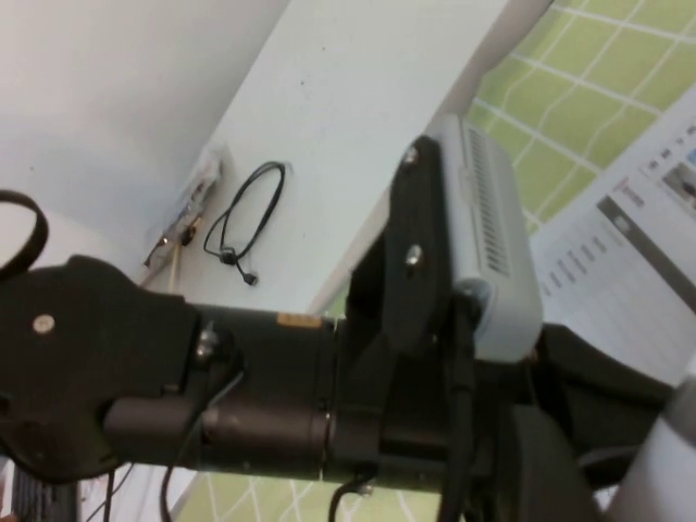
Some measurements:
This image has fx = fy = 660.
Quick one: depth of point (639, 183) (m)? The camera is 0.344 m from point (639, 183).
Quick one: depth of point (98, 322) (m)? The camera is 0.224 m from point (98, 322).
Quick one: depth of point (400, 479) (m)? The camera is 0.217 m from point (400, 479).
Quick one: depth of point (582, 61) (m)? The camera is 0.426 m from point (582, 61).
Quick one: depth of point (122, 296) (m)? The camera is 0.231 m from point (122, 296).
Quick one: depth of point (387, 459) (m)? The camera is 0.213 m from point (387, 459).
